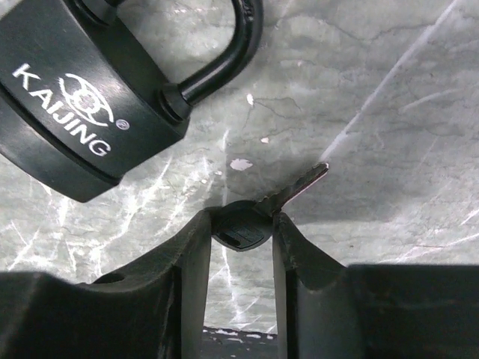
From the camera's view, a person staring at the key near x=243, y=220 hears 'look at the black KAIJING padlock near x=52, y=81'. Which way do they turn, right or left?
Left

Turn the picture a quarter turn clockwise: would the black KAIJING padlock near x=52, y=81 be below or above the key near x=243, y=220?
Above

Towing the key near x=243, y=220 and the black KAIJING padlock near x=52, y=81 away from the lens together, is the key near x=243, y=220 the trailing one?
No

Applying a synthetic depth-of-field filter focused right near the lens, which would lose less detail, the key near x=243, y=220 or the black KAIJING padlock near x=52, y=81?
The black KAIJING padlock

